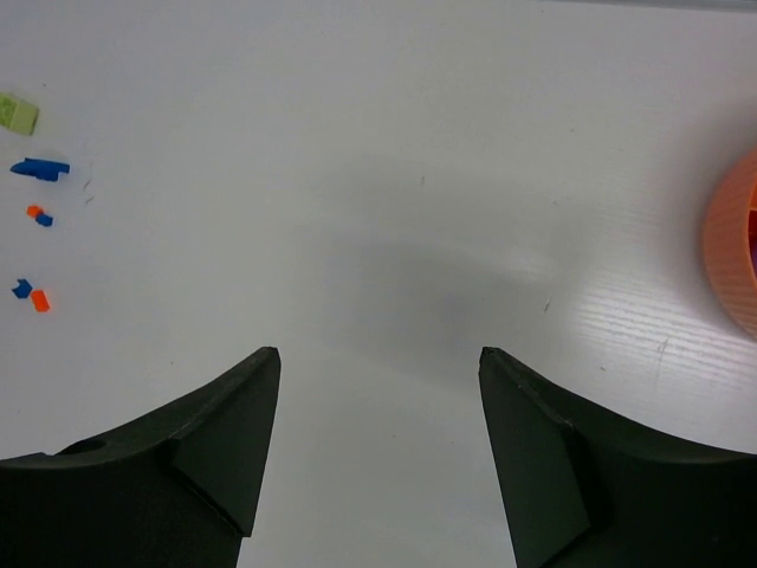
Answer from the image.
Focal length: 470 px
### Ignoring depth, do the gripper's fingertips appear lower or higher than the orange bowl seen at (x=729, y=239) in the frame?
lower

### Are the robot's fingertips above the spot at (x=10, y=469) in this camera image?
yes

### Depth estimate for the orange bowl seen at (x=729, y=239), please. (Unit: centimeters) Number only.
23.9

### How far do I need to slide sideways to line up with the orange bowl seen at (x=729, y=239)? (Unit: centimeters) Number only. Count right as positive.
+18.1

